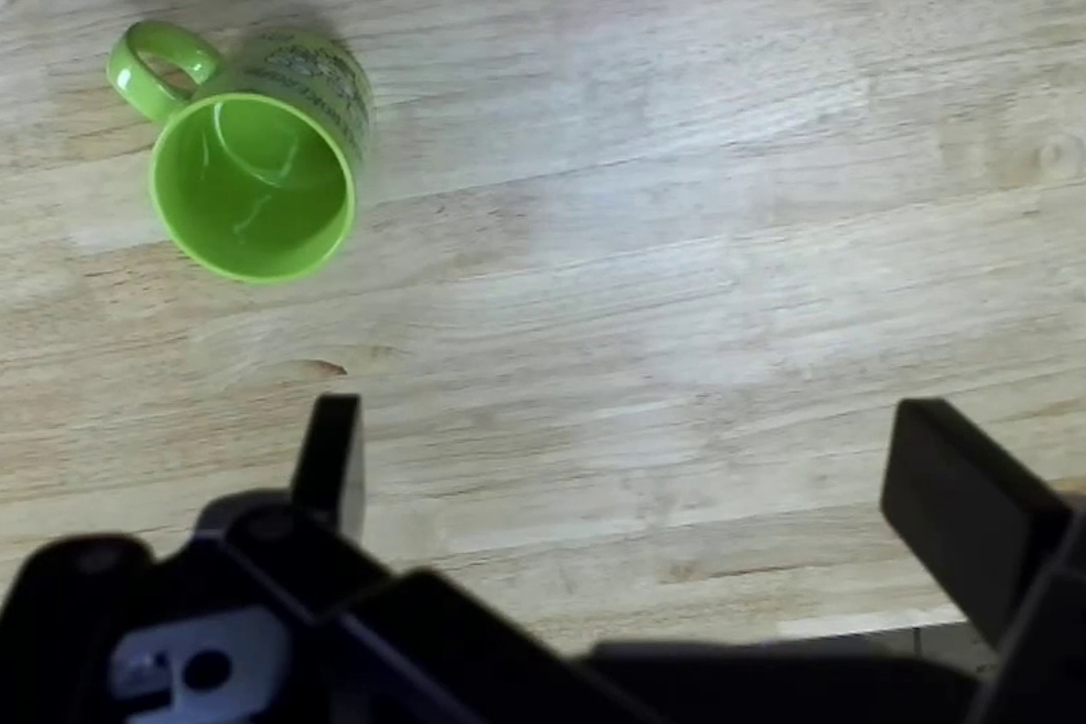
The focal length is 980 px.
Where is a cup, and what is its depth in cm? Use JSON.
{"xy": [266, 130], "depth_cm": 47.9}
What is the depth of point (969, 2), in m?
0.448
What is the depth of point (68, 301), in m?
0.547
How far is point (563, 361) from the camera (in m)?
0.558
